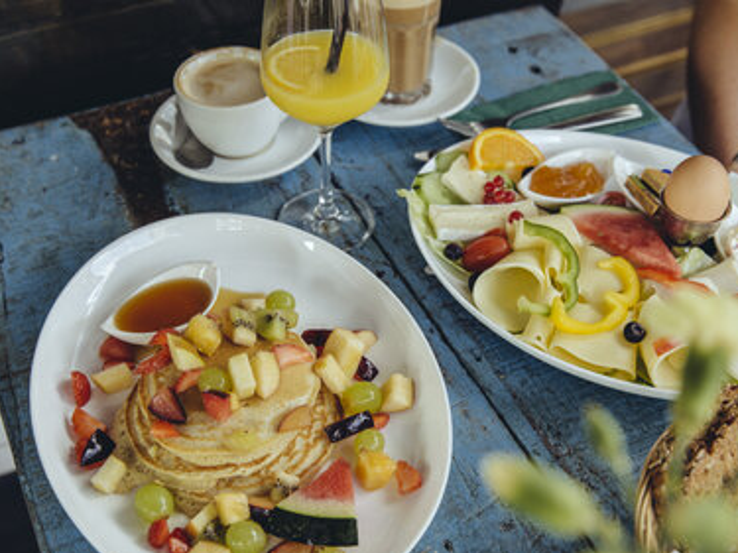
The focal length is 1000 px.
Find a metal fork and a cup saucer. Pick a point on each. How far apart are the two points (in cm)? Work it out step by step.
Metal fork: at (534, 111), depth: about 92.2 cm
Cup saucer: at (243, 168), depth: about 84.6 cm
Gap across the image: about 26.5 cm
Depth gap = 92.2 - 84.6 = 7.6 cm
Total distance = sqrt(gap across the image^2 + depth gap^2) = sqrt(26.5^2 + 7.6^2) = 27.6 cm
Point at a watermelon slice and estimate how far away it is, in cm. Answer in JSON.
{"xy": [624, 237], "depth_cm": 78.2}
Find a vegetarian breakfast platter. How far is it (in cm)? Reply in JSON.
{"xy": [609, 250], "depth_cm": 78.4}
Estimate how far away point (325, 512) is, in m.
0.626
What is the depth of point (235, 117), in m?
0.804
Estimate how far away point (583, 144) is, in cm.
87.5
